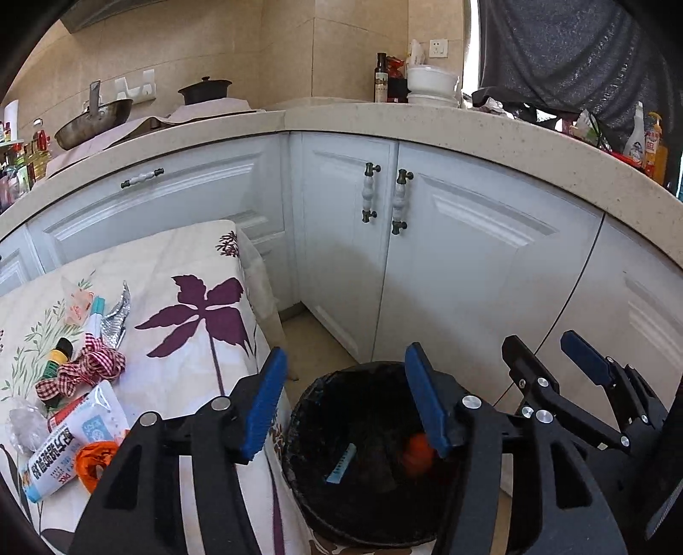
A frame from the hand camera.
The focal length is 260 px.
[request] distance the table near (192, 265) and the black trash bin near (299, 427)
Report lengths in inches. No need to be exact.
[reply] About 9 in.
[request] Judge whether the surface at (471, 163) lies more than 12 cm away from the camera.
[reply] Yep.
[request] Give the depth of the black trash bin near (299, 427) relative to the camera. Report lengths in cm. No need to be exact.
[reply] About 30 cm.
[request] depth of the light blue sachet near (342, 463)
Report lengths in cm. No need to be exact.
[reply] About 36 cm.
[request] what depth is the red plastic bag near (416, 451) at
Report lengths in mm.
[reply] About 364 mm.
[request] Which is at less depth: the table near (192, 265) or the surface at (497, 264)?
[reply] The table near (192, 265).
